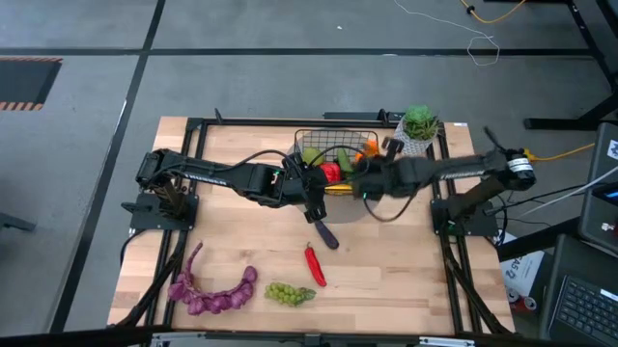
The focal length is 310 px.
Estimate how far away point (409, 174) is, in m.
0.665
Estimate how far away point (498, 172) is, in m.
0.638
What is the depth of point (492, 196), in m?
0.795
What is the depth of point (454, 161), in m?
0.665
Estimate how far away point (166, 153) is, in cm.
64.5
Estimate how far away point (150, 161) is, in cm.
68.1
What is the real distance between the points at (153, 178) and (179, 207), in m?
0.270
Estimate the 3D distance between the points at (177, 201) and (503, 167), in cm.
83.9
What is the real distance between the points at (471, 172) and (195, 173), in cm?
57.6
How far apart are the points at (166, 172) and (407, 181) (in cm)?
50.3
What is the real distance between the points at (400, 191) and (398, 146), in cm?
17.1
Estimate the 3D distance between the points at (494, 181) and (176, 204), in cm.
85.8
